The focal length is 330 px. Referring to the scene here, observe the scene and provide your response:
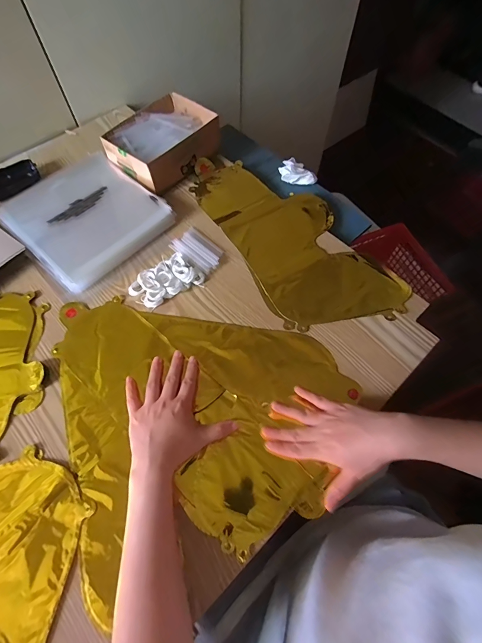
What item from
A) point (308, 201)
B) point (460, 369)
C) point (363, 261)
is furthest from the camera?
point (460, 369)

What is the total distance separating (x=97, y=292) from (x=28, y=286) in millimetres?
115

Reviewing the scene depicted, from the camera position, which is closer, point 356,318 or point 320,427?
point 320,427

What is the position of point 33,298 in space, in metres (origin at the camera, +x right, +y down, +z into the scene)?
(-0.324, -0.036, 0.522)

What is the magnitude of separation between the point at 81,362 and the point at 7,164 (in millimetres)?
475

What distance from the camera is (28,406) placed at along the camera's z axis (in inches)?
17.55

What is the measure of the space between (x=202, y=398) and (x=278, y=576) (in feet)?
0.924

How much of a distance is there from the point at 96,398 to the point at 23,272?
25.9cm

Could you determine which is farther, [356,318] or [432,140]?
[432,140]

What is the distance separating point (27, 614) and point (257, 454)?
286 mm

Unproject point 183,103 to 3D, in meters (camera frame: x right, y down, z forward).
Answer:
(-0.114, -0.435, 0.666)

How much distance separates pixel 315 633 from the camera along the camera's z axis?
0.266m

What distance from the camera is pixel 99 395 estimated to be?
1.490 ft

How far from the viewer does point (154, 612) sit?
300mm

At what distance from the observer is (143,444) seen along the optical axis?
1.279 ft

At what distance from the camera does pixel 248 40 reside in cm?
142.9

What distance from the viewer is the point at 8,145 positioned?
2.214 feet

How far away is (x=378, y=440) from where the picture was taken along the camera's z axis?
369 millimetres

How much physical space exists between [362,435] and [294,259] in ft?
0.991

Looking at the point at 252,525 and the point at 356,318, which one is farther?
the point at 356,318

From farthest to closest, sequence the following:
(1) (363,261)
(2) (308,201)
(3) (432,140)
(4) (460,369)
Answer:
(3) (432,140) > (4) (460,369) > (2) (308,201) > (1) (363,261)

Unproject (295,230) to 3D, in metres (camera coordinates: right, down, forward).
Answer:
(0.098, -0.163, 0.600)

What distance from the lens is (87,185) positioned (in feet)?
1.988
